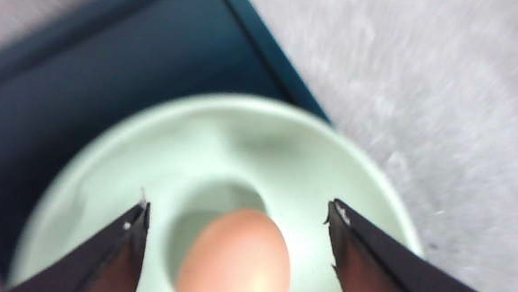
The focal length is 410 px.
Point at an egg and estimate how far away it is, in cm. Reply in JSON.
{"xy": [233, 283], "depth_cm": 16.0}
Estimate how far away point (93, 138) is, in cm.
19.2
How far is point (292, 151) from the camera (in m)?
0.166
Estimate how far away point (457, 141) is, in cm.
22.3
